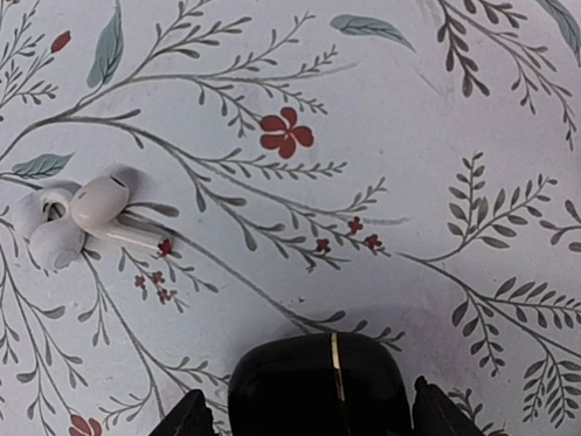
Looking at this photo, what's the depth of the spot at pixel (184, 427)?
approximately 0.08 meters

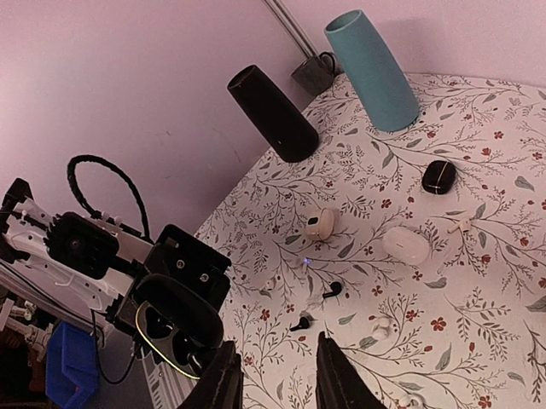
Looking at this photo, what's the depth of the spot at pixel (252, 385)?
approximately 0.36 meters

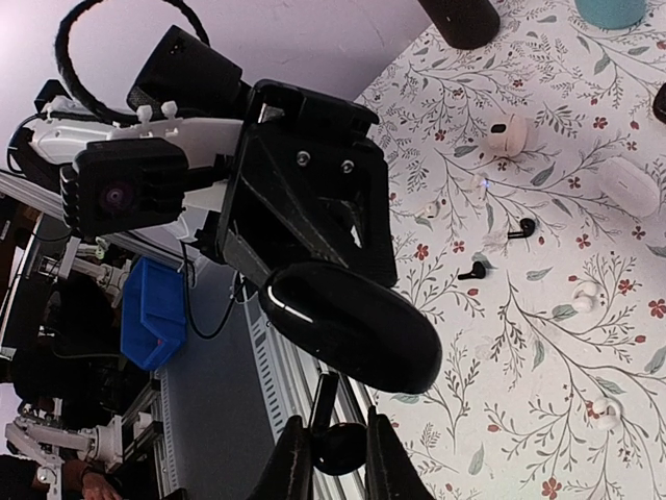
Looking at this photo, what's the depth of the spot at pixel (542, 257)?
approximately 0.29 meters

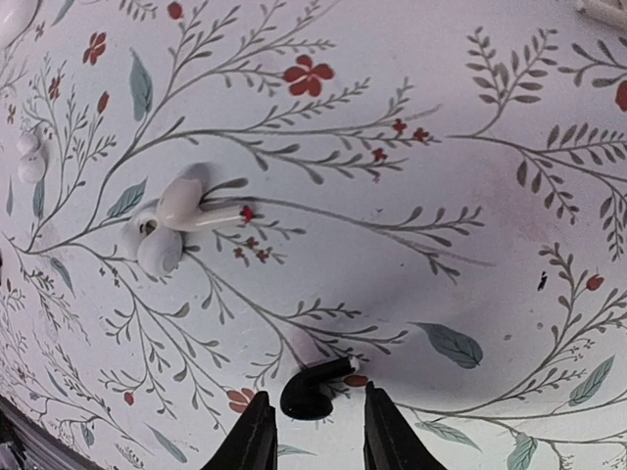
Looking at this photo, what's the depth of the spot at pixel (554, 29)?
approximately 0.07 meters

